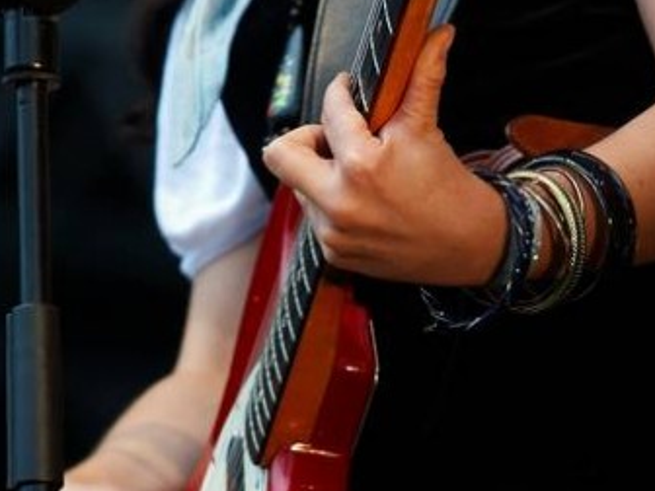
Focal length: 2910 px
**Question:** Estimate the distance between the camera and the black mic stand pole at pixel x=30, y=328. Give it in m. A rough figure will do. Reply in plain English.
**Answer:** 1.4 m.

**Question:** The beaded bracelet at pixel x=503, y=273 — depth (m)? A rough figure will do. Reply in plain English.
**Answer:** Somewhere near 1.3 m.

